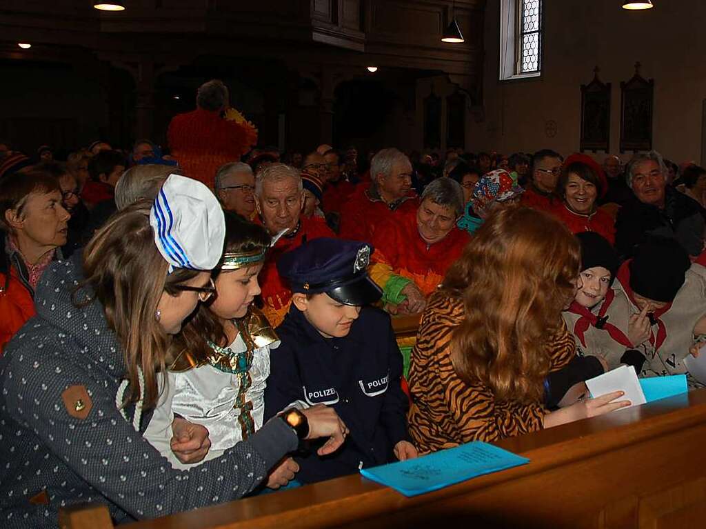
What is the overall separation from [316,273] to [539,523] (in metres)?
1.09

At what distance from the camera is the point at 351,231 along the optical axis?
614 centimetres

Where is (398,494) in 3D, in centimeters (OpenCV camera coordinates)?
(9, 47, 166)

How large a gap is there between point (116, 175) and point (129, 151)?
293 inches

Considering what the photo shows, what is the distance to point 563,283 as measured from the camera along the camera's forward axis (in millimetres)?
2537

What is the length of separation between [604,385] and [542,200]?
4.04 meters

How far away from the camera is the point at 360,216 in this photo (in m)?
6.33

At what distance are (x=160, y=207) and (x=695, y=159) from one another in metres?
14.0

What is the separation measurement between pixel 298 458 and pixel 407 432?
1.31 feet

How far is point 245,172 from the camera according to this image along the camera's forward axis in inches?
205

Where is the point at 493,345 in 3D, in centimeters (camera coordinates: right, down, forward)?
(43, 25, 248)

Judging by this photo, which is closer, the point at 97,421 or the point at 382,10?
the point at 97,421

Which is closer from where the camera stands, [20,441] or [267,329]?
[20,441]

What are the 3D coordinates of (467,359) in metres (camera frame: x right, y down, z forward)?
(0.35, 0.29, 2.48)

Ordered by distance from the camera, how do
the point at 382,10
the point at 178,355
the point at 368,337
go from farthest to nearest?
the point at 382,10 > the point at 368,337 > the point at 178,355

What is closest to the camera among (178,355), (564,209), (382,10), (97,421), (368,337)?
(97,421)

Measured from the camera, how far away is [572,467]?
6.43ft

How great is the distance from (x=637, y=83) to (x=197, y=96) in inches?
460

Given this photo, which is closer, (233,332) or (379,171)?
(233,332)

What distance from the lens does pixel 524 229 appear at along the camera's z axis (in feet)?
8.19

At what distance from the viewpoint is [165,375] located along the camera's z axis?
212 centimetres

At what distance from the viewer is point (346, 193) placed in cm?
896

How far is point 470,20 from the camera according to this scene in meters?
17.4
